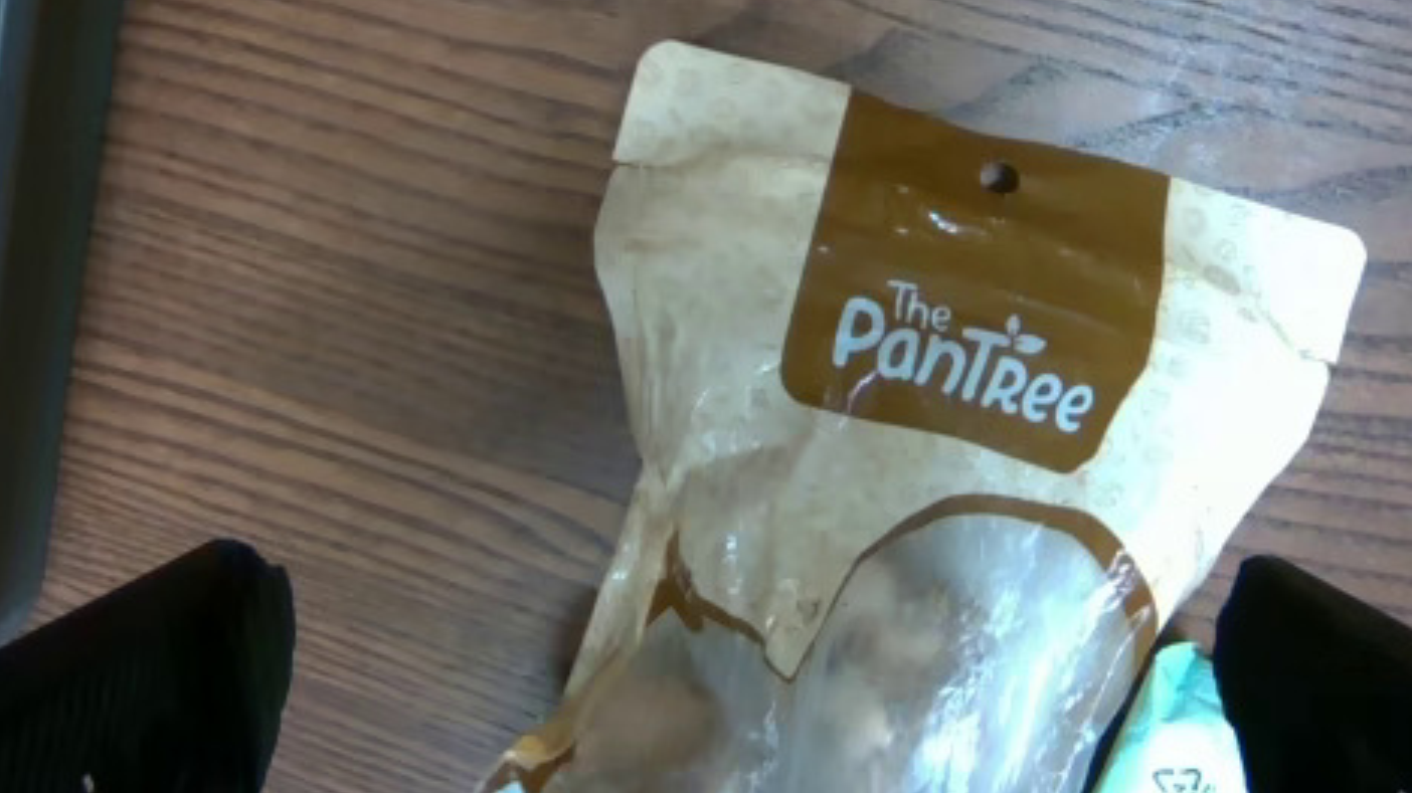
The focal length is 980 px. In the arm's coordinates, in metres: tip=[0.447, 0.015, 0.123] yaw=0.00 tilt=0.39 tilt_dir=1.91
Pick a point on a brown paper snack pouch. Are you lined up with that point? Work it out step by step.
Brown paper snack pouch: at (985, 339)
Going straight down, the gripper lands at: (802, 395)
Error right in the picture ≈ 0.033 m
Error up in the picture ≈ 0.010 m
Picture right, in the arm's axes = (cos(yaw), sin(yaw)) = (cos(0.00), sin(0.00)) = (1.000, 0.000)
Picture up, in the arm's axes = (-sin(yaw), cos(yaw)) = (0.000, 1.000)
Move = error right × picture right + error up × picture up = 0.033 × (1.000, 0.000) + 0.010 × (0.000, 1.000) = (0.033, 0.010) m
New position = tip + move = (0.447, 0.015) + (0.033, 0.010) = (0.480, 0.025) m
Length of the move = √(0.033² + 0.010²) = 0.034 m
Lined up (within 0.02 m)? 0.034 ≥ 0.02, so no
